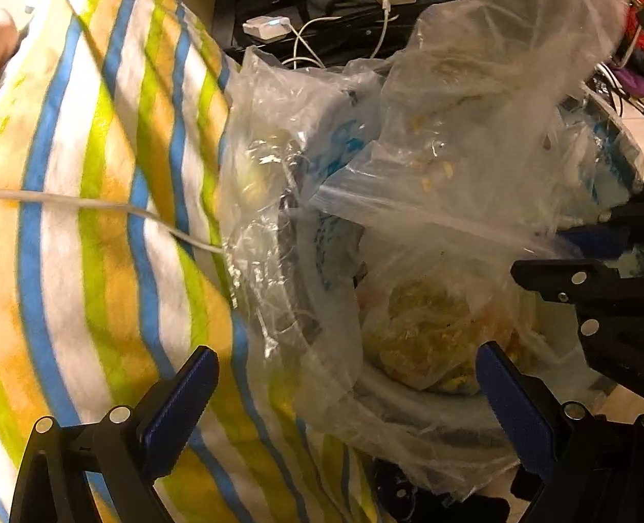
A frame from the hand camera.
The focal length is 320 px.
Operator: What is the depth value of the big striped cushion at (93, 244)? In centimetres, please. A rough figure will do. Format: JSON
Robot: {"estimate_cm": 10}
Operator: Kindly provide the distance between the spot at (275, 513) and the big striped cushion at (93, 244). In centimetres, please. A rough figure will do. Format: JSON
Robot: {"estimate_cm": 18}
Operator: From this vantage point, how far off is the spot at (565, 205)? In centimetres, please. A rough figure will do. Format: JSON
Robot: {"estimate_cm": 12}
Operator: Need to know the nearer one: the spot at (115, 379) or the spot at (281, 138). Format: JSON
Robot: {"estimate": "spot at (115, 379)"}
Operator: depth from camera for the spot at (230, 345)
In centimetres, please. A rough figure will do. Format: JSON
Robot: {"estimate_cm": 17}
